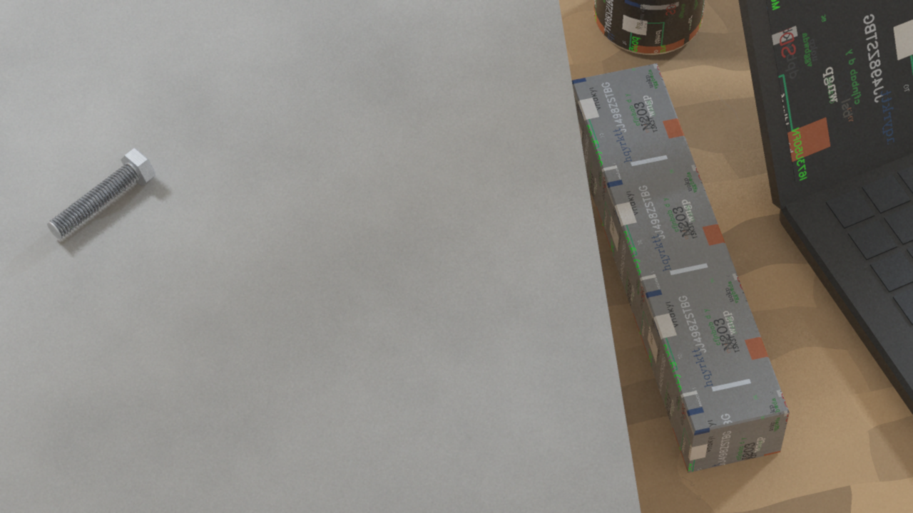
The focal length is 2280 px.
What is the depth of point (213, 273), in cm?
81.2
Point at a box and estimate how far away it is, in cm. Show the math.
Pixel: (677, 272)
Edges: (622, 284), (727, 248)
Size in pixels = √((727 - 622)² + (284 - 248)²) = 111 px
Physical size ≈ 5.1 cm
Depth = focal length × physical size / size in pixels = 2280 × 5.1 / 111 = 104.8 cm
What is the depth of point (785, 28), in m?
0.99
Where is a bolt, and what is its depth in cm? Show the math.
Pixel: (103, 193)
Edges: (51, 232), (148, 159)
Size in pixels = √((148 - 51)² + (232 - 159)²) = 121 px
Physical size ≈ 4.4 cm
Depth = focal length × physical size / size in pixels = 2280 × 4.4 / 121 = 82.9 cm
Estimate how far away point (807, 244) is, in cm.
102.0
